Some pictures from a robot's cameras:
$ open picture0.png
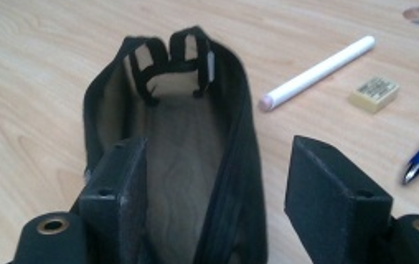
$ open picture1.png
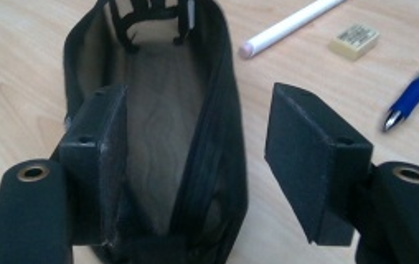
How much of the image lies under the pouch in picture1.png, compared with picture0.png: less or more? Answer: More.
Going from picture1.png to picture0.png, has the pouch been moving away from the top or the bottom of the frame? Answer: The top.
